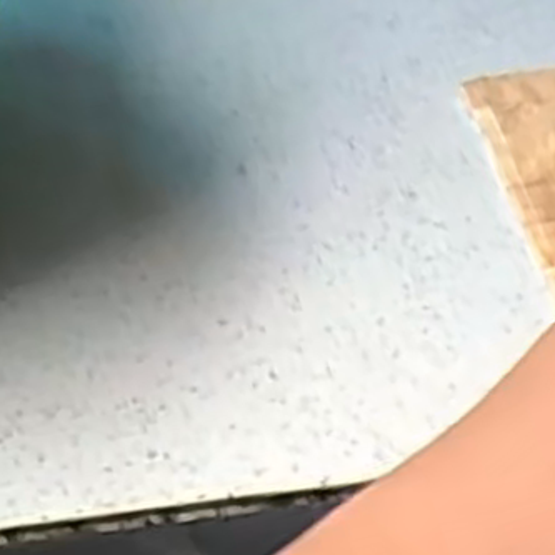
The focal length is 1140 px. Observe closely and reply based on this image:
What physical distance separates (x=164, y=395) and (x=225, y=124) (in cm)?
12.3

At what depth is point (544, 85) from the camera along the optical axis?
411 mm

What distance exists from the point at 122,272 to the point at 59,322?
2.6 cm

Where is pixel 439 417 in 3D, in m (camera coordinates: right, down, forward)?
(0.043, 0.037, 0.313)

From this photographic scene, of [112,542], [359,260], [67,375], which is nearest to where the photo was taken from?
[112,542]

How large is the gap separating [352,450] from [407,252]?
78 millimetres

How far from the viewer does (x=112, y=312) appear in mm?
338

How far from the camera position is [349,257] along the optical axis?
1.167 ft

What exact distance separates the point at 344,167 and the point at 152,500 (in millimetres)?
142

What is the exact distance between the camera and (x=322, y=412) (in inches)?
12.29

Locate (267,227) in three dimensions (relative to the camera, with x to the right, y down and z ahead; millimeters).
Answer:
(-3, -16, 364)

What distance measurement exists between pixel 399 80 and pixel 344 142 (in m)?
0.043

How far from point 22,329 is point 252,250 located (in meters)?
0.074

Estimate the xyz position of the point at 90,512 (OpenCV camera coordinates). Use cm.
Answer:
(-4.7, 5.8, 29.1)

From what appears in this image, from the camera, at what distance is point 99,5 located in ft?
1.479

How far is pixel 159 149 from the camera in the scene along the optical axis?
0.393m

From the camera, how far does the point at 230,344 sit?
32.9 centimetres

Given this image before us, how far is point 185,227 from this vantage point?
36.4cm

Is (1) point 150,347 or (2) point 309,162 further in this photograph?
(2) point 309,162

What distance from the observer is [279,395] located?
31.6 cm

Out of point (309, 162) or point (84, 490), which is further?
point (309, 162)

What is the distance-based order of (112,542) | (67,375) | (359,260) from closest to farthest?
(112,542) → (67,375) → (359,260)

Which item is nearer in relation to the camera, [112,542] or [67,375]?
[112,542]
